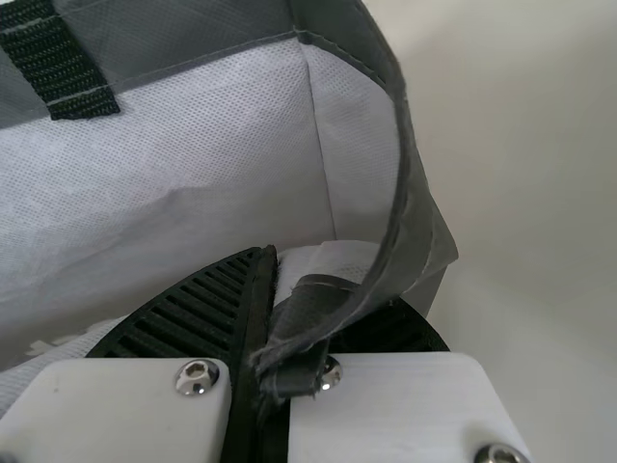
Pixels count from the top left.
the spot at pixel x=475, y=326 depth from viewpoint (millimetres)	289
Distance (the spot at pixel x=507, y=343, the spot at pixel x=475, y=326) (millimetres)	36
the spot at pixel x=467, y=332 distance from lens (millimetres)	302
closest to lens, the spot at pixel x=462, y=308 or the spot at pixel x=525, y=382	spot at pixel x=525, y=382
